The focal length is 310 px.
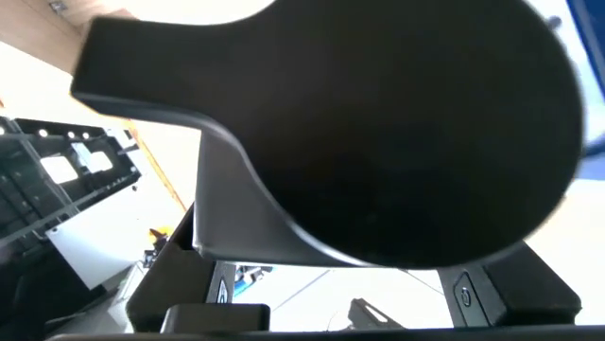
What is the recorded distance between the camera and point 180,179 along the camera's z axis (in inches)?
27.55
